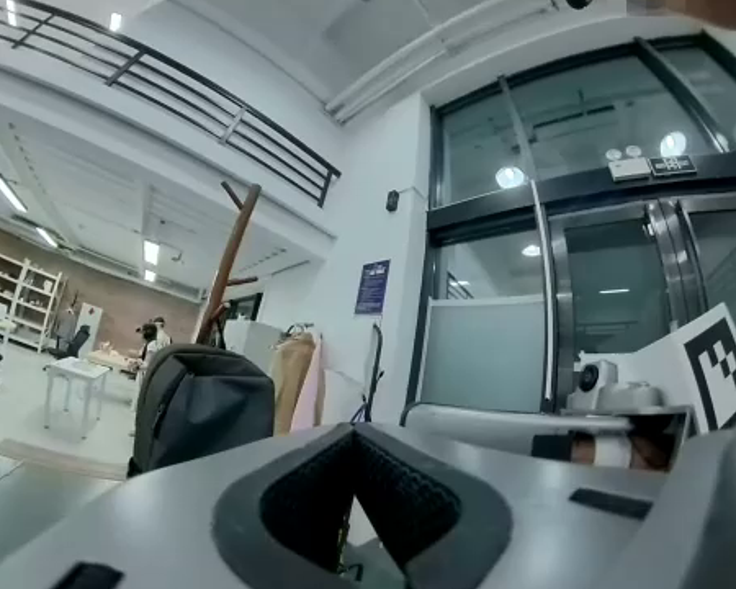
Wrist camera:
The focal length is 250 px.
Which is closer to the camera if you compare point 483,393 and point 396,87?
point 483,393

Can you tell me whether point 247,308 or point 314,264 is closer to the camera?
point 314,264

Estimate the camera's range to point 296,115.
2.84 m

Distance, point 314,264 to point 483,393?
2.14 m

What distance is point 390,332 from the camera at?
1.77 m

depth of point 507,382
1.47 m

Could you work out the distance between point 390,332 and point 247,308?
3.98 m

